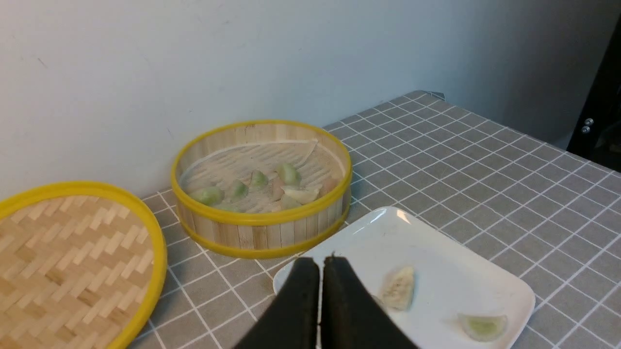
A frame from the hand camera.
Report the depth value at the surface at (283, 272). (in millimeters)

Roughly 523 millimeters.

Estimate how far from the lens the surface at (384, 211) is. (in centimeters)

Roughly 61.5 centimeters.

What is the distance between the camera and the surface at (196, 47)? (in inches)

Somewhere near 24.6 inches.

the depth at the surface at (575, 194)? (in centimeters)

68.8 centimeters from the camera.

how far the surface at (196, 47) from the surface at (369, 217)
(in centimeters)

Straight line: 34.3 centimeters.

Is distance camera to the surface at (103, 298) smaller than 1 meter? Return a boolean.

True

